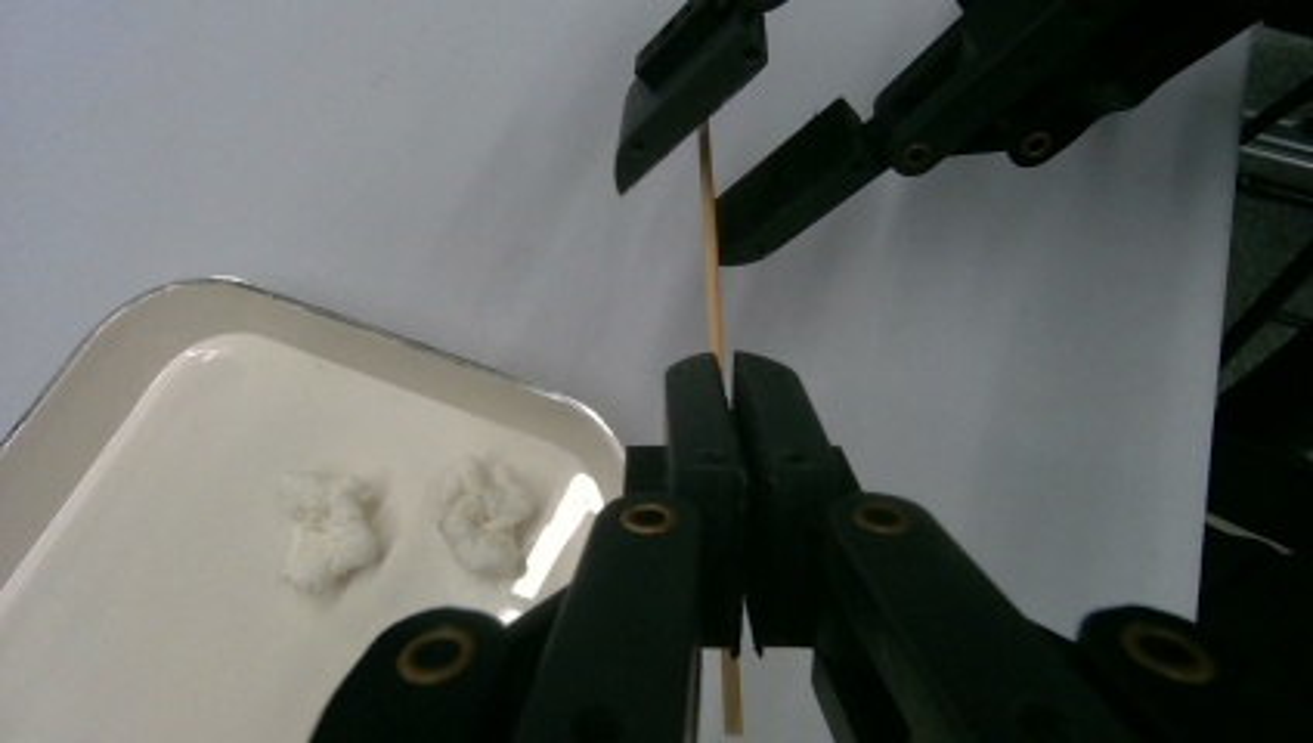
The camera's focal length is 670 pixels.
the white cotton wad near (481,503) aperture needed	2 centimetres.
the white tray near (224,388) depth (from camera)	18 centimetres.
